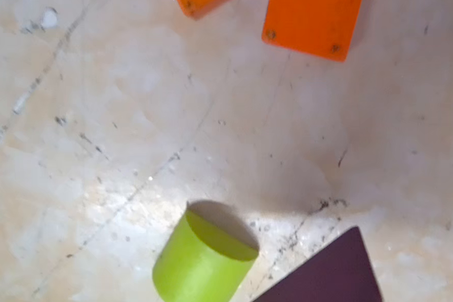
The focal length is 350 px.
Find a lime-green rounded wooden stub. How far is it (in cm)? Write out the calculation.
Location: (204, 263)
Endpoints: (163, 249), (235, 291)
Size in the image = sqrt((235 - 163)^2 + (291 - 249)^2) = 83 px
Real size ≈ 3.3 cm
Distance from the camera = focal length * real size / size in the image = 350 * 3.3 / 83 = 13.9 cm
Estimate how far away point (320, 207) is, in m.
0.145
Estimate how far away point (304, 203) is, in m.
0.145
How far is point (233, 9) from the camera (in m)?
0.129
